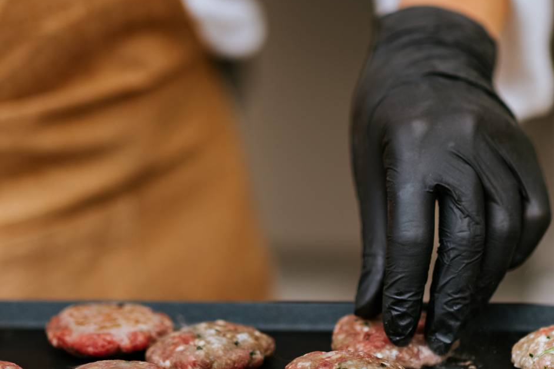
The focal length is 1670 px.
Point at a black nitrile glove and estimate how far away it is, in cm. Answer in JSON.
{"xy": [440, 163], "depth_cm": 94.4}
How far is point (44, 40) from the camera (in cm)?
114.3
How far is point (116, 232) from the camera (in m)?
1.270
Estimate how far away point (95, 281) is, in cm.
125.5
